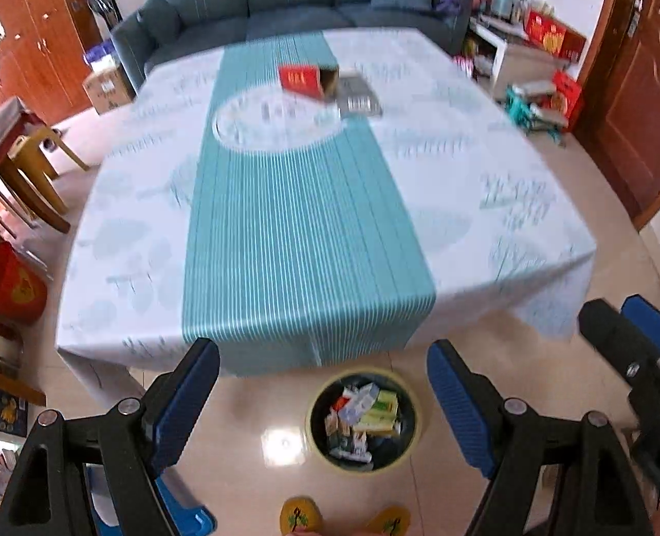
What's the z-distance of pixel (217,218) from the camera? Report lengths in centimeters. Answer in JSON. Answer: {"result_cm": 34.6}
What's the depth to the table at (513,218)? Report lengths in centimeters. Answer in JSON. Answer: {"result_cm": 33.5}
